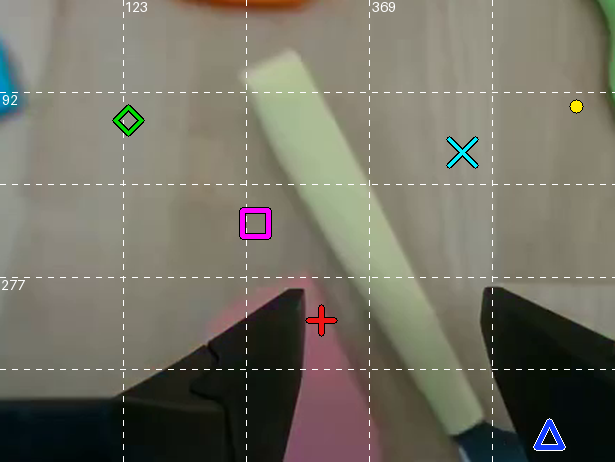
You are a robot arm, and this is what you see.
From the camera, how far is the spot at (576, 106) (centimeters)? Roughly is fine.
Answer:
13 centimetres
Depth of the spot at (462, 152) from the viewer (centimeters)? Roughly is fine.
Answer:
13 centimetres
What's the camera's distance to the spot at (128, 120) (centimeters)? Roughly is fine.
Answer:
15 centimetres
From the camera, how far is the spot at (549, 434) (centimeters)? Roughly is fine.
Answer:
7 centimetres
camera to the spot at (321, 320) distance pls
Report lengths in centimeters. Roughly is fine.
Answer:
12 centimetres
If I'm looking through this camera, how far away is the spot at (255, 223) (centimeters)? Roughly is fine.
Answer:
13 centimetres
